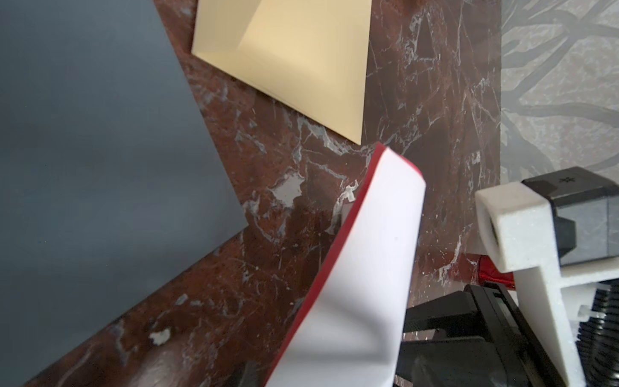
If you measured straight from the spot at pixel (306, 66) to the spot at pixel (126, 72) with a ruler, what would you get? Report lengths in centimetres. Just about 8.4 centimetres.
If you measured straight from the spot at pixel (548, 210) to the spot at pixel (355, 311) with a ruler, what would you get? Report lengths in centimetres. Just about 8.3 centimetres.
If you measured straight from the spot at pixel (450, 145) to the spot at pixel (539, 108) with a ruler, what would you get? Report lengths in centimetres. Just about 38.9 centimetres.
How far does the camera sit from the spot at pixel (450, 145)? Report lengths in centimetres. The camera is 32.6 centimetres from the spot at pixel (450, 145).
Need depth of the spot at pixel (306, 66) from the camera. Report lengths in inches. Roughly 6.1 inches from the viewpoint.
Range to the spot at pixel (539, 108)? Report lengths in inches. It's roughly 21.6 inches from the lens.
